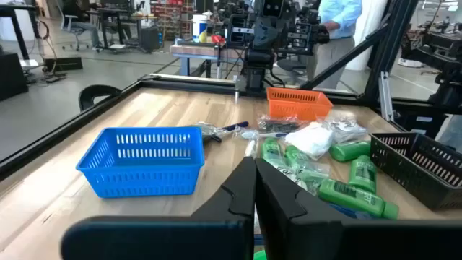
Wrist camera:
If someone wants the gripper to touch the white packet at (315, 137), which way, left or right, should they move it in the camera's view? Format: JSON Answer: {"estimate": "right"}
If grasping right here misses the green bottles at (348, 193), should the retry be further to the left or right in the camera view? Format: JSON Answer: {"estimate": "right"}
